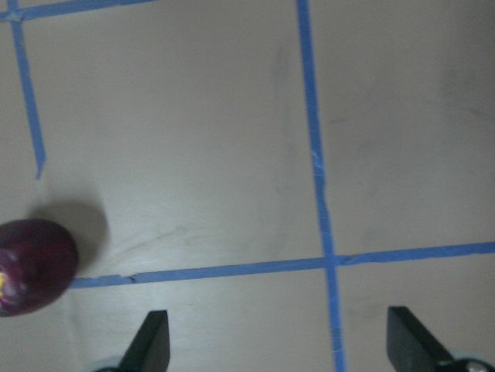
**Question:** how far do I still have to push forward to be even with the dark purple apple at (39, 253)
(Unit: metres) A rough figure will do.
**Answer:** approximately 0.13 metres

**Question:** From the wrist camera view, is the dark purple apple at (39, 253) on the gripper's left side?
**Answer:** yes

